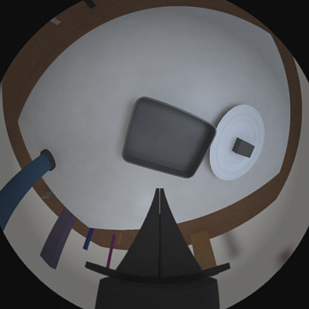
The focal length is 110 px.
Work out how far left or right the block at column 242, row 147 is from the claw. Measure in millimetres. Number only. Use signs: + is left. -238
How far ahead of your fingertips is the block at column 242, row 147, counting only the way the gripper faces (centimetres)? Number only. 12.9
